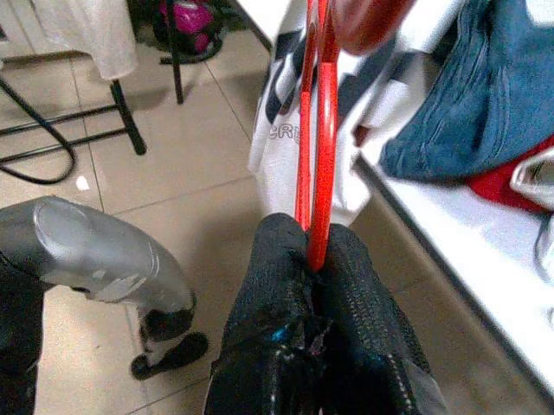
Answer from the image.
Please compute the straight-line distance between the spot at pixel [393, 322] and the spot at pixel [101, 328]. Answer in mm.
966 millimetres.
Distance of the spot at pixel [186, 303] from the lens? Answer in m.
0.680 metres.
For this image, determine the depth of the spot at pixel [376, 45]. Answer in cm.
6.3 centimetres.
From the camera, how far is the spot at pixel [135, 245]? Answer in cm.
47.2 centimetres.
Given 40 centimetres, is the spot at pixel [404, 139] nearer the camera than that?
Yes.
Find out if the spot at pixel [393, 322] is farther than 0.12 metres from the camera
No.
